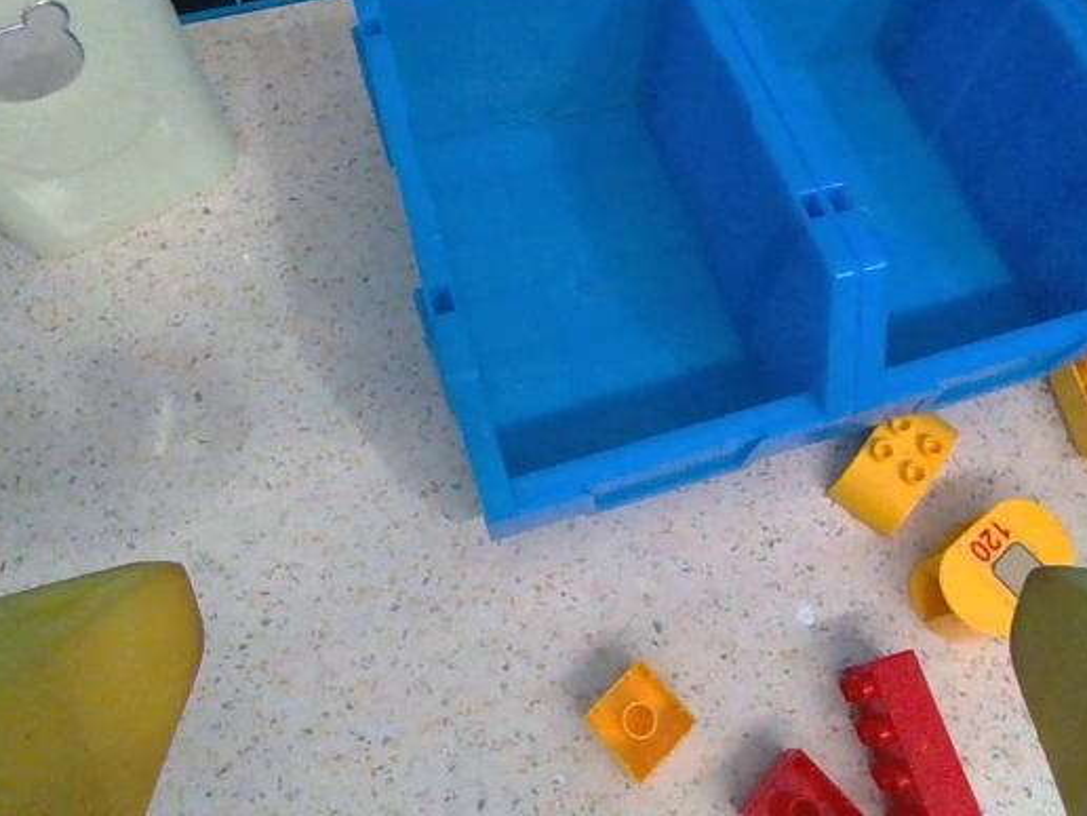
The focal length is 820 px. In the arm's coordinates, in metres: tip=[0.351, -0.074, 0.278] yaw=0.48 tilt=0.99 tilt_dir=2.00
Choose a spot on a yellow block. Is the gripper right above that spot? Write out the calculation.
Yellow block: at (980, 559)
Where the gripper would land: (560, 723)
Offset right in the picture ≈ 0.168 m
Offset up in the picture ≈ 0.059 m
Picture right, in the arm's axes = (cos(yaw), sin(yaw)) = (cos(0.48), sin(0.48)) = (0.887, 0.462)
Picture up, in the arm's axes = (-sin(yaw), cos(yaw)) = (-0.462, 0.887)
Move = offset right × picture right + offset up × picture up = 0.168 × (0.887, 0.462) + 0.059 × (-0.462, 0.887) = (0.122, 0.130) m
New position = tip + move = (0.351, -0.074) + (0.122, 0.130) = (0.473, 0.056) m
Length of the move = √(0.122² + 0.130²) = 0.178 m
Lined up (within 0.02 m)? 0.178 ≥ 0.02, so no
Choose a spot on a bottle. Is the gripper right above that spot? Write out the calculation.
Bottle: at (43, 60)
Where the gripper would land: (560, 723)
Offset right in the picture ≈ -0.214 m
Offset up in the picture ≈ 0.228 m
Picture right, in the arm's axes = (cos(yaw), sin(yaw)) = (cos(0.48), sin(0.48)) = (0.887, 0.462)
Picture up, in the arm's axes = (-sin(yaw), cos(yaw)) = (-0.462, 0.887)
Move = offset right × picture right + offset up × picture up = -0.214 × (0.887, 0.462) + 0.228 × (-0.462, 0.887) = (-0.295, 0.103) m
New position = tip + move = (0.351, -0.074) + (-0.295, 0.103) = (0.056, 0.029) m
Length of the move = √((-0.295)² + 0.103²) = 0.312 m
Lined up (within 0.02 m)? 0.312 ≥ 0.02, so no
